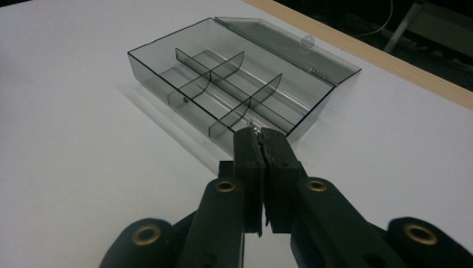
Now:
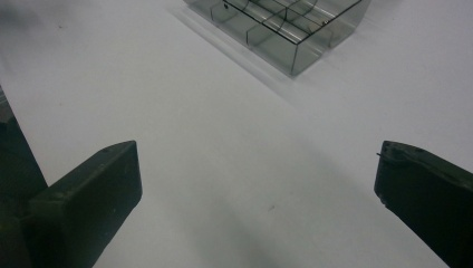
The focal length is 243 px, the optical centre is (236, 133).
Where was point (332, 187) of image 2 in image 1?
out of view
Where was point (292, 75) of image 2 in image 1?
hidden
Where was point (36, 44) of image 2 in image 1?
out of view
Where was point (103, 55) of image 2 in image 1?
[28, 149]
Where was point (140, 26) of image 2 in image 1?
[81, 108]
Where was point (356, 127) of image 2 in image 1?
hidden
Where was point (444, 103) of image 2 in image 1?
[411, 203]
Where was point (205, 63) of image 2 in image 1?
[161, 159]
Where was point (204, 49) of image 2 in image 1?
[160, 141]
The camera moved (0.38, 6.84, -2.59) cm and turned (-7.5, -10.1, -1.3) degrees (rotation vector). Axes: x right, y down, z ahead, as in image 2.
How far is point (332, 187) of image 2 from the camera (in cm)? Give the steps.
Same point in image 1: out of view, so can't triangulate
Depth by eye ≈ 18.4 cm
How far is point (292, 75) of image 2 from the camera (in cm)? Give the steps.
Same point in image 1: hidden, so can't triangulate
Depth by eye ≈ 24.3 cm
